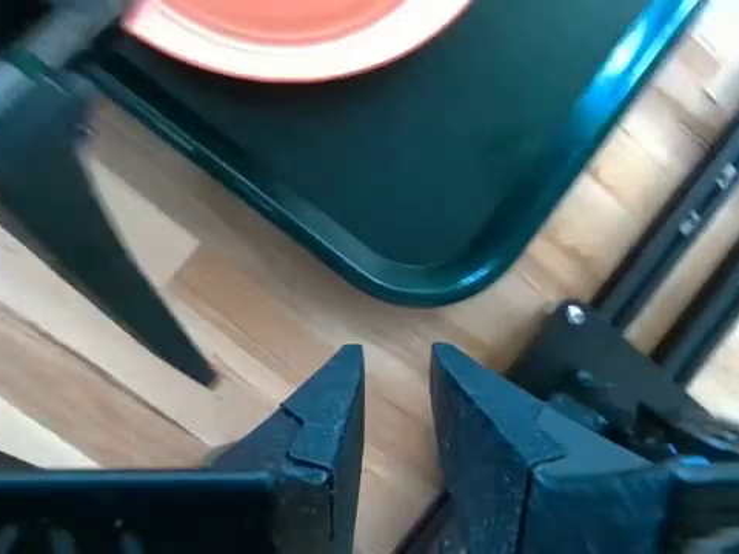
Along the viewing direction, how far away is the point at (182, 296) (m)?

Approximately 0.28 m.

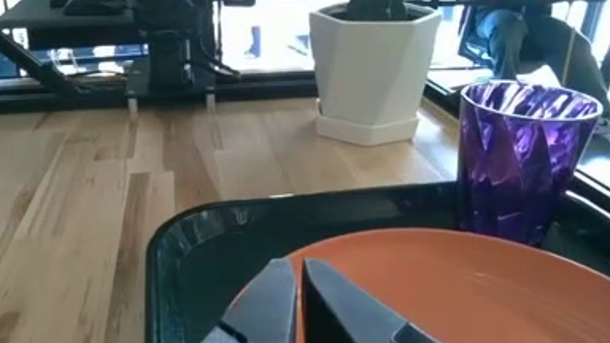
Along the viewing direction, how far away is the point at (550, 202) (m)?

Approximately 0.39 m.

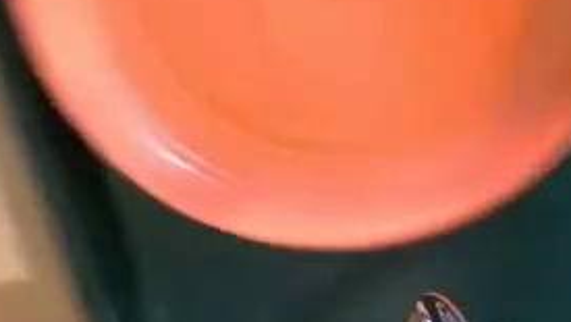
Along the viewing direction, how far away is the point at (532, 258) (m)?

Approximately 0.28 m.

